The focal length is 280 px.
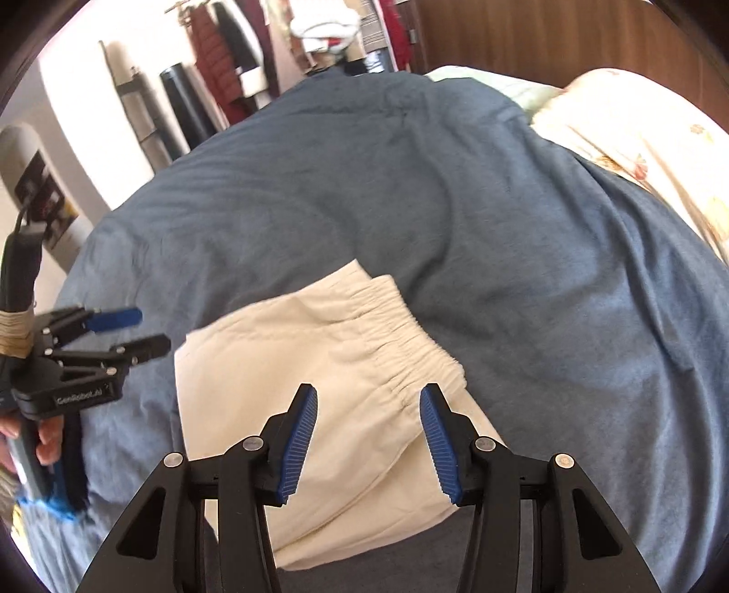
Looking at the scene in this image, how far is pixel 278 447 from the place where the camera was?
0.074m

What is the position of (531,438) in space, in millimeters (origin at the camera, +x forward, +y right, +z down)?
(142, 101, 78)

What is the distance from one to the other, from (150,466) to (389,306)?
0.278m

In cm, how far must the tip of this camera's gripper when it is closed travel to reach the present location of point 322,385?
6.1

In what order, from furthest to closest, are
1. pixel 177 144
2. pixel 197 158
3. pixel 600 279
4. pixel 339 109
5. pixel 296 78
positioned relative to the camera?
pixel 177 144
pixel 296 78
pixel 197 158
pixel 339 109
pixel 600 279

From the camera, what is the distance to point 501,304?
20.2 centimetres

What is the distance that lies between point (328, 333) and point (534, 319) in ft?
0.515

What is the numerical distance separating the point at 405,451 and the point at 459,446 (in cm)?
9.3

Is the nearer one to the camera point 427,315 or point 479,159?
point 427,315

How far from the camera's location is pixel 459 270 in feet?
0.725

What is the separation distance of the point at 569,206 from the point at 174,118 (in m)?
1.771

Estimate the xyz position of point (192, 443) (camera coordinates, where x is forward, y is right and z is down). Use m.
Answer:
(0.166, -0.135, 0.098)

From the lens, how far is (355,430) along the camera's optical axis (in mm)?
156

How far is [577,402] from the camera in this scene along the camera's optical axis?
0.144m

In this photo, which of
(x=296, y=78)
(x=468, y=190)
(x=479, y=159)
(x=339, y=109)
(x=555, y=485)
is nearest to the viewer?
(x=555, y=485)

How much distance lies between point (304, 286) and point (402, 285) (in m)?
0.096

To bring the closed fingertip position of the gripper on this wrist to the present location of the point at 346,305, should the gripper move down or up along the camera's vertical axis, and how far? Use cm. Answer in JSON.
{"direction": "up", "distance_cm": 4.3}

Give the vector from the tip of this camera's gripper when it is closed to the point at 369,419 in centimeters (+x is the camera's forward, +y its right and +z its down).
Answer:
(2.9, -0.1, 2.6)

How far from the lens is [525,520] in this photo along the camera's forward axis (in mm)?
113

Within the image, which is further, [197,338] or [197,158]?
[197,158]

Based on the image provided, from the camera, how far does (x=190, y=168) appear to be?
27.17 inches

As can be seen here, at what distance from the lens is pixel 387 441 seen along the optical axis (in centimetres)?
15.2

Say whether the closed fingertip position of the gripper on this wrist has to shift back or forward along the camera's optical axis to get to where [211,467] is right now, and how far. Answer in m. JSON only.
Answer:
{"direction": "back", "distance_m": 0.065}

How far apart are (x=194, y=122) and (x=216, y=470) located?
1.695 metres

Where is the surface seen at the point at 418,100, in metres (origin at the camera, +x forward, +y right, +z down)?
(0.441, 0.099, -0.430)

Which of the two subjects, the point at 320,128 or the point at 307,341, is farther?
the point at 320,128

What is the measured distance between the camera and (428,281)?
0.228m
